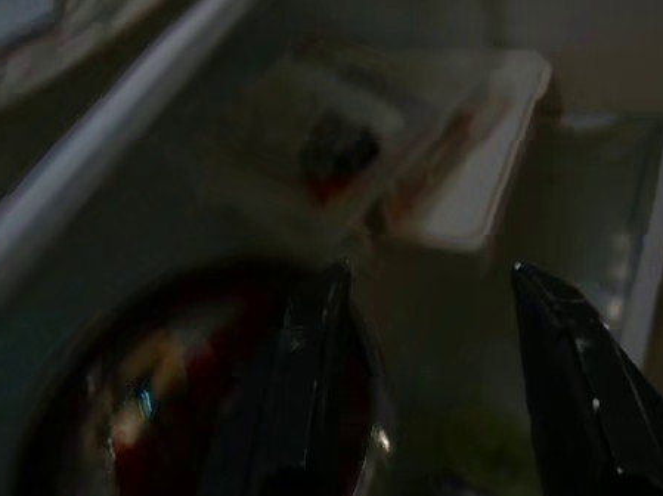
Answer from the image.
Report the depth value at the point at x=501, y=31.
36.0 centimetres
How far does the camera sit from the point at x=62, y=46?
16.6 centimetres
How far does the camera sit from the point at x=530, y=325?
9.5 centimetres
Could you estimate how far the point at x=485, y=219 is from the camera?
30.1 centimetres
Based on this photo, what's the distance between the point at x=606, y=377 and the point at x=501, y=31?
33.2 centimetres
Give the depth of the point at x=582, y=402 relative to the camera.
7.4 centimetres
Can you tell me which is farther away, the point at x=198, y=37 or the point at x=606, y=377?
the point at x=198, y=37
